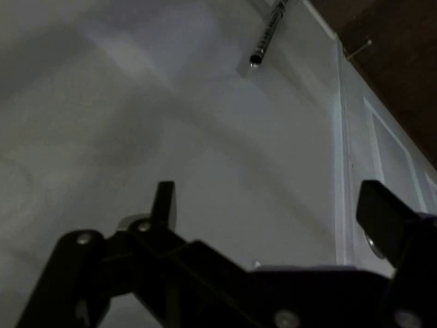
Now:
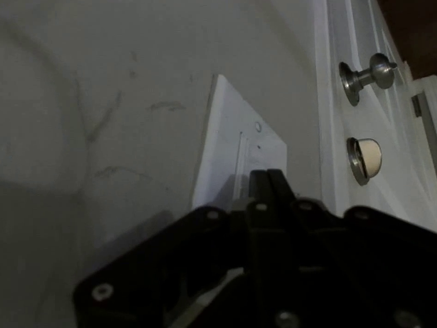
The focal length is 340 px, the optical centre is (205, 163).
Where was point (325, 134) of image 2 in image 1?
hidden
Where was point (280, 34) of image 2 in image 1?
[302, 221]
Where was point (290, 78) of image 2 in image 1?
[310, 251]
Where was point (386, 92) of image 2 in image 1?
hidden
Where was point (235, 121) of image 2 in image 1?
hidden
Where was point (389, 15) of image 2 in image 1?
[435, 158]
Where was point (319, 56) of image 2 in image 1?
[338, 228]
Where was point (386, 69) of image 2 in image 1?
hidden
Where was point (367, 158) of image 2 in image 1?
hidden
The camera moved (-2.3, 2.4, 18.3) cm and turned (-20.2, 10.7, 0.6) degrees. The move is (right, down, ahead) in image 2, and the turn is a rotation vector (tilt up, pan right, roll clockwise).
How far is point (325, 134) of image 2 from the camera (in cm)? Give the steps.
Match in image 1: hidden, so can't triangulate
Estimated depth ≈ 32.3 cm
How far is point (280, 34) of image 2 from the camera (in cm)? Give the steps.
Match in image 1: (302, 221)
Lens distortion: small
Corrected for the turn = (302, 221) rotated by (20.2, -10.7, -0.6) degrees = (236, 99)
Parallax in y = 99 - 34 = 65 px
Pixels from centre = 99 - 163 = -64 px
Depth = (focal length * move down - pixels from centre * move ahead) / parallax = (340 * 2.4 - (-64) * 18.3) / 65 = (816 - (-1171.2)) / 65 = 1987.2 / 65 = 30.6 cm
